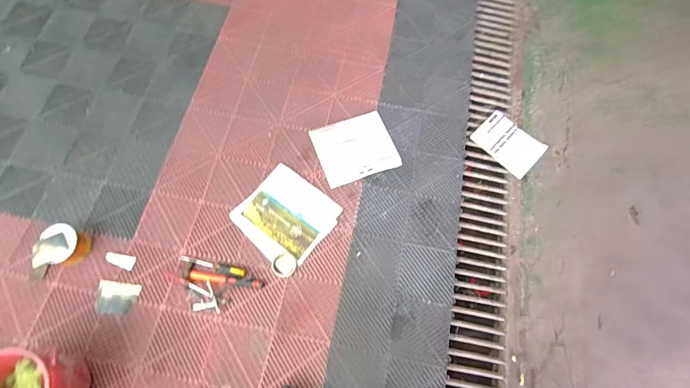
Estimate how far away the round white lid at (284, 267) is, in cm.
125.9
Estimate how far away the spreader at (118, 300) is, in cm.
122.6
